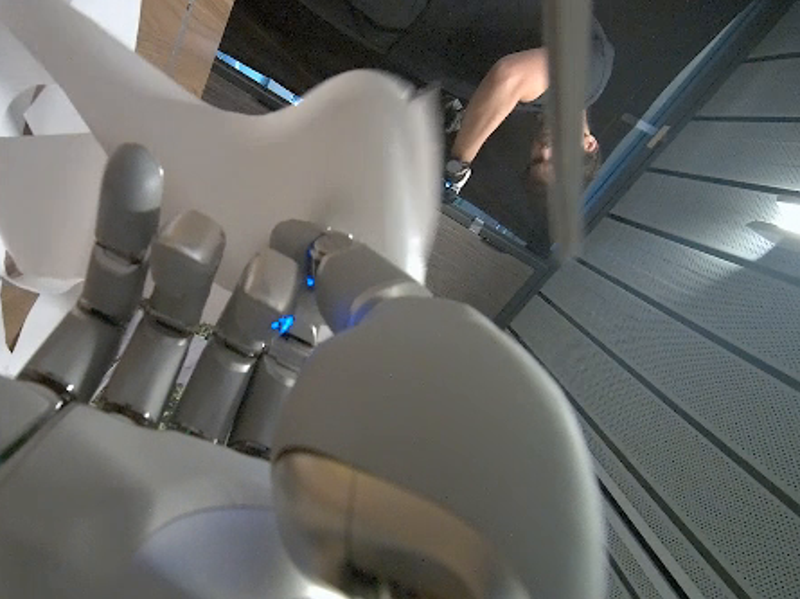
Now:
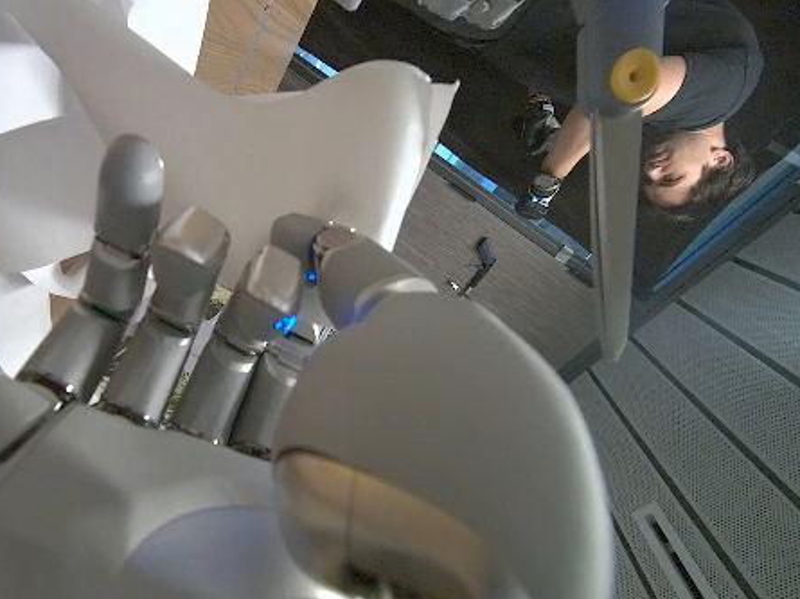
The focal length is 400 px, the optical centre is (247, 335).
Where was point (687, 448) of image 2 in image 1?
[593, 382]
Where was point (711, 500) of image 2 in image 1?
[615, 422]
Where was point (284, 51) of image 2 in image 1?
[208, 50]
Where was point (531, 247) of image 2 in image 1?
[448, 222]
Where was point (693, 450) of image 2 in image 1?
[598, 382]
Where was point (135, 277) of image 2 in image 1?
on the gripper
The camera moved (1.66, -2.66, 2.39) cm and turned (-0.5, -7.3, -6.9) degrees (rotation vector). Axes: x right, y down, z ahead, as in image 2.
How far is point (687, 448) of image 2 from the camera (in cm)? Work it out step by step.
Same point in image 1: (593, 382)
Lens distortion: small, but non-square pixels can throw off triangulation
Estimated depth ≈ 137.9 cm
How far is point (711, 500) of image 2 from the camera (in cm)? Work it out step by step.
Same point in image 1: (615, 422)
Lens distortion: small, but non-square pixels can throw off triangulation
Estimated depth ≈ 124.0 cm
